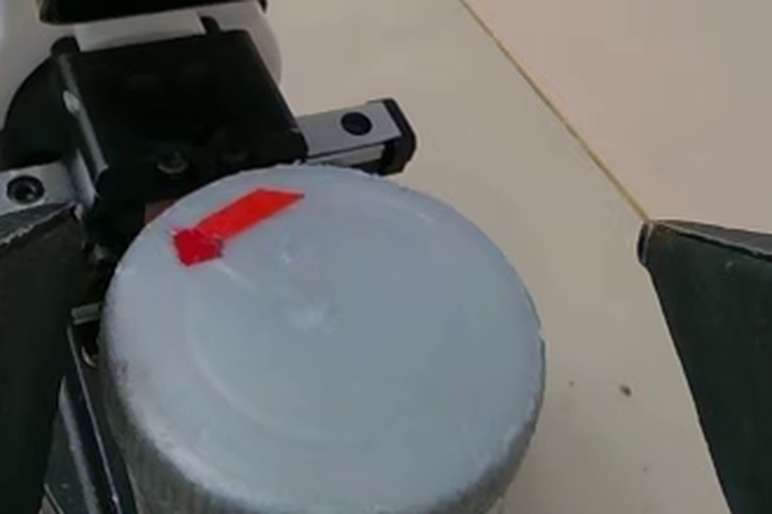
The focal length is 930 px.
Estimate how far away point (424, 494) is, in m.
0.08
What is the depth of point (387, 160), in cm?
17.3
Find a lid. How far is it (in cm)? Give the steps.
Location: (321, 351)
Edge pixels: (104, 366), (543, 366)
Size in pixels = 543 - 104 = 439 px
Physical size ~ 4.4 cm
Depth = focal length * physical size / size in pixels = 930 * 4.4 / 439 = 9.3 cm
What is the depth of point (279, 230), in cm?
10.4
